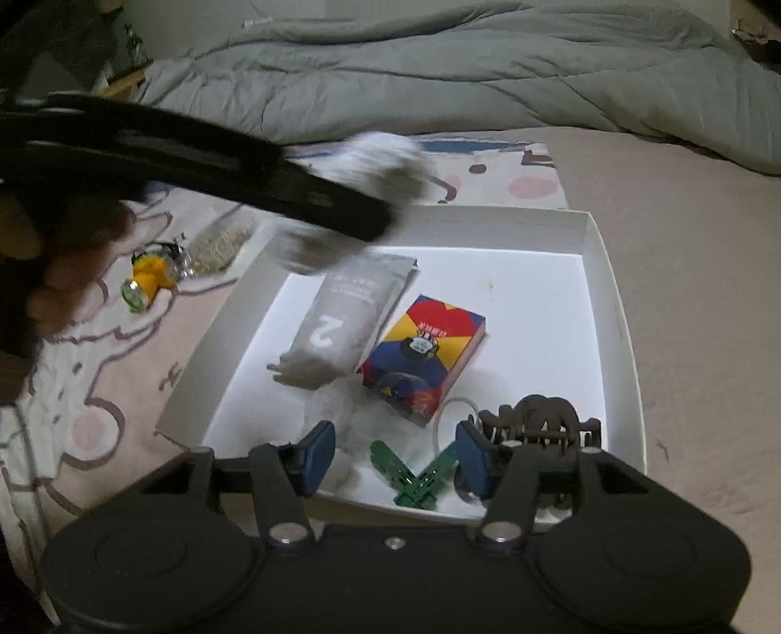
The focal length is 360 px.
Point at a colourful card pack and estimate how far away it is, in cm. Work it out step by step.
Pixel: (424, 353)
Edge pixels: (391, 329), (459, 374)
Apparent size = √((459 − 391)² + (374 − 329)²) = 82 px
Actual size ≈ 6.2 cm
Distance from the camera = focal length × actual size ÷ apparent size = 360 × 6.2 ÷ 82 = 27.2 cm
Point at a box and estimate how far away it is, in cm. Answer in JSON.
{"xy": [535, 271], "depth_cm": 32.1}
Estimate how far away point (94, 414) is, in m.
0.29
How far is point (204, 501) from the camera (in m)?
0.06
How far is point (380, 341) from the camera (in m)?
0.30
